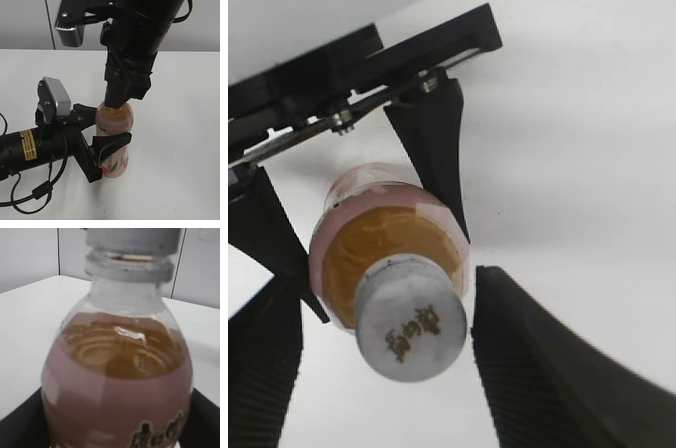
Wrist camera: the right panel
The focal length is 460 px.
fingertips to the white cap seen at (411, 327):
1.1cm
